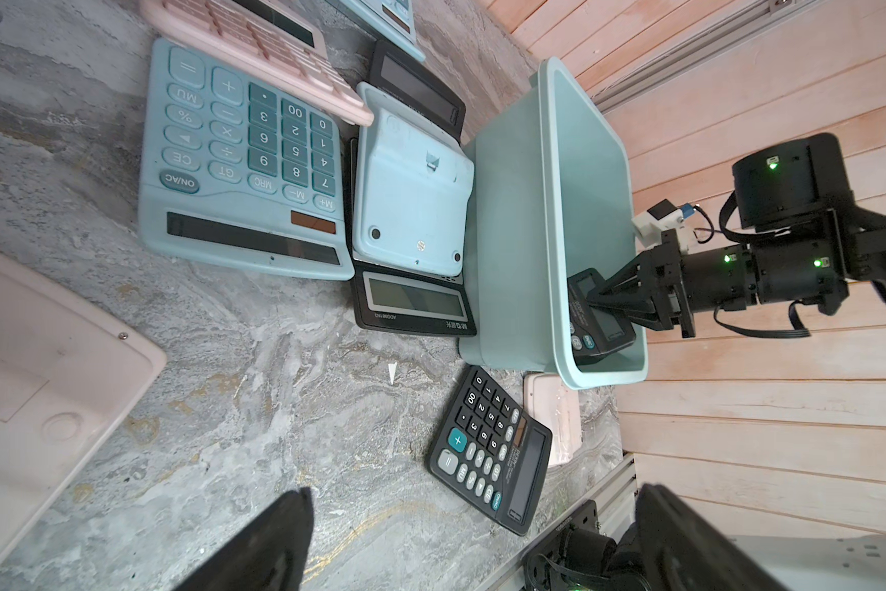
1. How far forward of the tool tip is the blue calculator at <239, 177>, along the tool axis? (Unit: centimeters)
17.0 cm
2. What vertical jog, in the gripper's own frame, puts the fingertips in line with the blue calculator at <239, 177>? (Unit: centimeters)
5.7 cm up
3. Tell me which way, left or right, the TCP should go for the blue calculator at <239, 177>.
left
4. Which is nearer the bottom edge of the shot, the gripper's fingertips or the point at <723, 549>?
the point at <723, 549>
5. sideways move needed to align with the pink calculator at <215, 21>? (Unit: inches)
5.4 in to the left
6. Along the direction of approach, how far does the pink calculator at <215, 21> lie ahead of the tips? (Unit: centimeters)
16.6 cm
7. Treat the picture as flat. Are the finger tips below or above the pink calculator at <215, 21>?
below
